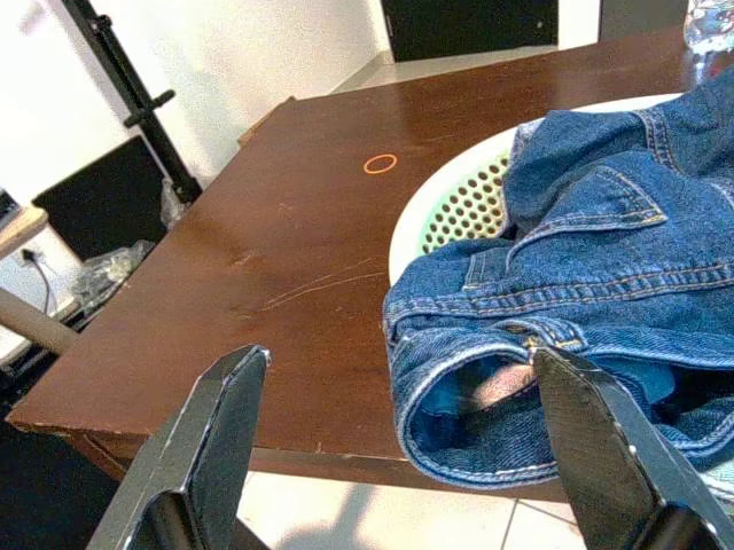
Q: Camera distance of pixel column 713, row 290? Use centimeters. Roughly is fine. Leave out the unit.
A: 21
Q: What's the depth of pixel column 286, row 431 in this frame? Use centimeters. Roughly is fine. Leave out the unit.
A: 33
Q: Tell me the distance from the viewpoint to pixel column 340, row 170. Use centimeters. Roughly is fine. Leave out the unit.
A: 63
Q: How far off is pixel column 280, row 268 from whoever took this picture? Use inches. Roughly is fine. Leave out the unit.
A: 19
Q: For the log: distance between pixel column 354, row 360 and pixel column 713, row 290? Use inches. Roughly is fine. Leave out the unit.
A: 9
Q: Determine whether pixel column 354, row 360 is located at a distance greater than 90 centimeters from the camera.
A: no
